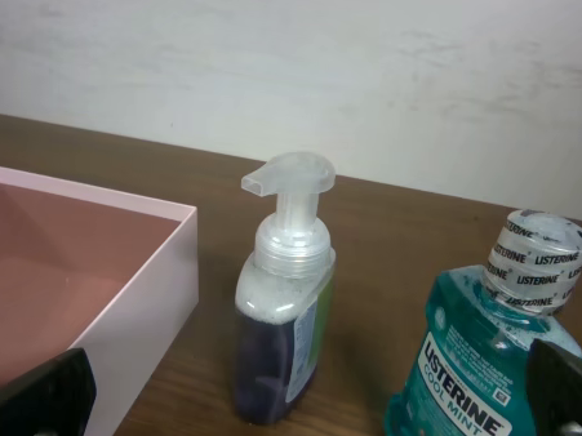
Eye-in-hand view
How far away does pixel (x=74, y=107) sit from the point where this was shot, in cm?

Looks like 67.7 cm.

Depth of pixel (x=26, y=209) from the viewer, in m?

Roughly 0.346 m.

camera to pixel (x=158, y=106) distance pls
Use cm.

It's 64.4 cm away.

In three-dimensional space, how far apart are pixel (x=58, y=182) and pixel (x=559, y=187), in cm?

It's about 59.8 cm.

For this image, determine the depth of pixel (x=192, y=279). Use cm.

About 33.5 cm from the camera.

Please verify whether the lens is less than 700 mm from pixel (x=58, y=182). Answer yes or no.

Yes

